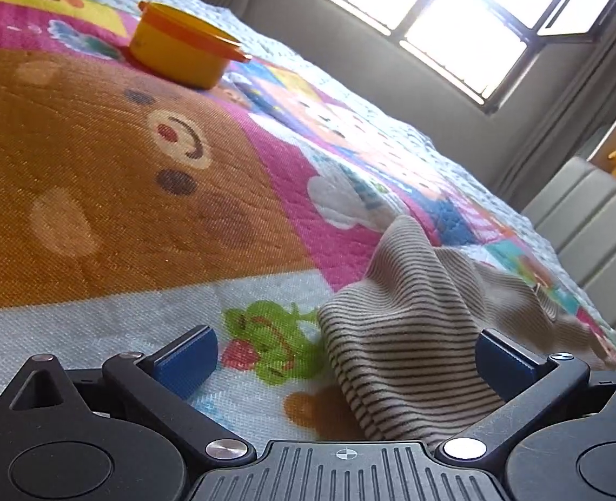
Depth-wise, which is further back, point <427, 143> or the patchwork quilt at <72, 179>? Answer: point <427, 143>
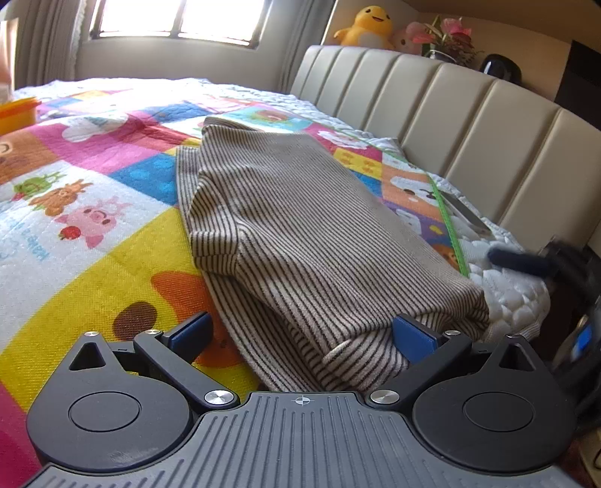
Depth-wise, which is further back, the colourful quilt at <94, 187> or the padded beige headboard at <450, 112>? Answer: the padded beige headboard
